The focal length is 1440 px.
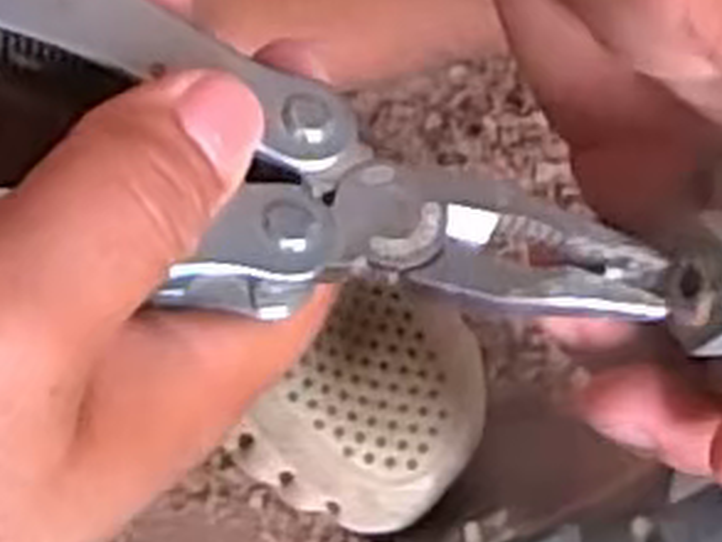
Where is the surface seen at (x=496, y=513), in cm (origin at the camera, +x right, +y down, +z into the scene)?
(5.3, 9.5, 57.1)

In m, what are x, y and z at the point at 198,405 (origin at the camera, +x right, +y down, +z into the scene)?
(-0.025, 0.020, 0.219)

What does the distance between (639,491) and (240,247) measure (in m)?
0.23

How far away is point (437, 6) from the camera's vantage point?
488mm

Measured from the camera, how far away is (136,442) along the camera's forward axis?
8.08 inches

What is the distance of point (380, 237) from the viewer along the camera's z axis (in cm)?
23.5

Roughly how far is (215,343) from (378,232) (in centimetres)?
3.3

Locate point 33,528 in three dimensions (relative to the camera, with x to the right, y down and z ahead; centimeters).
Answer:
(-4.4, 3.4, 19.3)

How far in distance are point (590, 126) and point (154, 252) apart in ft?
0.42

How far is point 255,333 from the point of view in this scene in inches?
9.16

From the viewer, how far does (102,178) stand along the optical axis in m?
0.20

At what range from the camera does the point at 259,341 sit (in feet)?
0.77

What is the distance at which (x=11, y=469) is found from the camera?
18.6 cm

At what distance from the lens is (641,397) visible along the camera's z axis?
0.26 metres

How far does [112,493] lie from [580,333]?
10.6 centimetres

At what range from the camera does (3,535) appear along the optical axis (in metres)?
0.19
